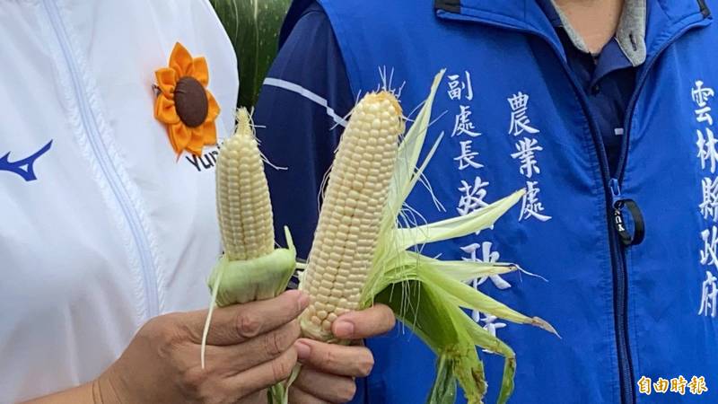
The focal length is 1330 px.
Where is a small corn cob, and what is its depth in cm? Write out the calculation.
Pixel: (247, 230)
Edge pixels: (241, 109), (274, 391)
Size in pixels = √((274 - 241)² + (391 - 109)²) = 284 px
Physical size ≈ 16.7 cm
Distance from the camera = focal length × physical size / size in pixels = 1330 × 16.7 / 284 = 78.2 cm
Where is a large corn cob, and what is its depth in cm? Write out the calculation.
Pixel: (352, 214)
Edge pixels: (318, 338), (384, 92)
Size in pixels = √((384 - 318)² + (338 - 92)²) = 255 px
Physical size ≈ 15.7 cm
Distance from the camera = focal length × physical size / size in pixels = 1330 × 15.7 / 255 = 81.9 cm
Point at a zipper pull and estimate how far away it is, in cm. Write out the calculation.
Pixel: (619, 216)
Edge pixels: (612, 178), (636, 244)
Size in pixels = √((636 - 612)² + (244 - 178)²) = 70 px
Physical size ≈ 5.4 cm
Distance from the camera = focal length × physical size / size in pixels = 1330 × 5.4 / 70 = 102.6 cm
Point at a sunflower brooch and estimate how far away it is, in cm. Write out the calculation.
Pixel: (186, 102)
Edge pixels: (178, 42), (195, 154)
Size in pixels = √((195 - 178)² + (154 - 42)²) = 113 px
Physical size ≈ 8.4 cm
Distance from the camera = focal length × physical size / size in pixels = 1330 × 8.4 / 113 = 98.9 cm
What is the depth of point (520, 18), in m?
1.001
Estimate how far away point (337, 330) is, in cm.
83.6
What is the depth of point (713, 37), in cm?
111.1
